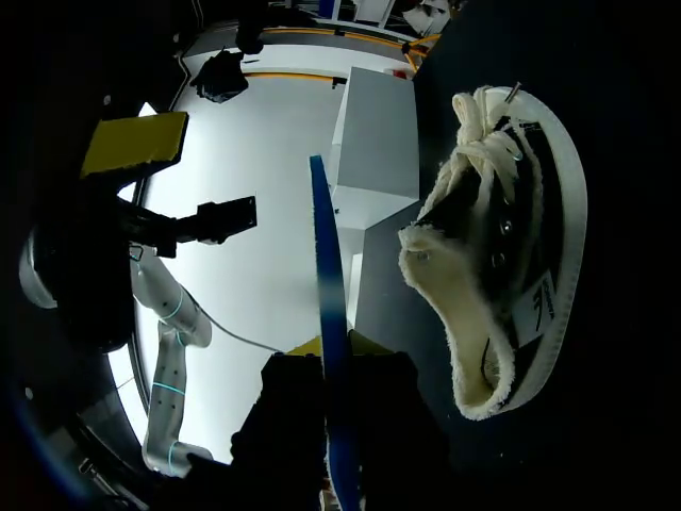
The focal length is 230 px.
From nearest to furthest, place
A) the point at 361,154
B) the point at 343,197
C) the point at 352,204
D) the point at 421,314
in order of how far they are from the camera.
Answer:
the point at 421,314 < the point at 361,154 < the point at 343,197 < the point at 352,204

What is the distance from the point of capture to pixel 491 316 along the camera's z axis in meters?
0.080

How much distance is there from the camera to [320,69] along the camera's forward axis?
1.573 metres

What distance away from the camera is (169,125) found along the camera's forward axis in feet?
0.308

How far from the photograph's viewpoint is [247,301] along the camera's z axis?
1.512 m

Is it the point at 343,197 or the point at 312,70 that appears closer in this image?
the point at 343,197

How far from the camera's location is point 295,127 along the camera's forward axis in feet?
4.882

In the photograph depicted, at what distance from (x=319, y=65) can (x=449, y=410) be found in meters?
2.329

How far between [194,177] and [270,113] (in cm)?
78.9

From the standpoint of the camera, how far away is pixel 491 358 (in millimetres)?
126

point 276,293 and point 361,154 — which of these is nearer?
point 361,154

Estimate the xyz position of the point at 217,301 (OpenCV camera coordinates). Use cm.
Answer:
(-93.4, 36.8, 148.4)

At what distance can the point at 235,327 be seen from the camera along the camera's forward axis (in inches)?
59.12

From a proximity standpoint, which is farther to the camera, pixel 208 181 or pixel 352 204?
pixel 208 181

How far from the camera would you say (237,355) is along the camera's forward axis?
1.502 metres

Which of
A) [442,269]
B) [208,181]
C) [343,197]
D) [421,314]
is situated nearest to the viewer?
[442,269]

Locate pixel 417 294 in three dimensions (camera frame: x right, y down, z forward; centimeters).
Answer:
(11.7, 6.4, 32.9)

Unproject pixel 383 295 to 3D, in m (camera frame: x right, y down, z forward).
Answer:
(0.092, 0.094, 0.485)

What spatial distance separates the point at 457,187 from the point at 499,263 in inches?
2.24

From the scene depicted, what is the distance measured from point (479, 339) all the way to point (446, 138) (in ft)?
0.878

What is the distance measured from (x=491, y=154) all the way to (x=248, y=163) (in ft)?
5.563

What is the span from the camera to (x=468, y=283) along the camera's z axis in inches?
3.32

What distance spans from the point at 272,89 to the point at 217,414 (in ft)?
9.603
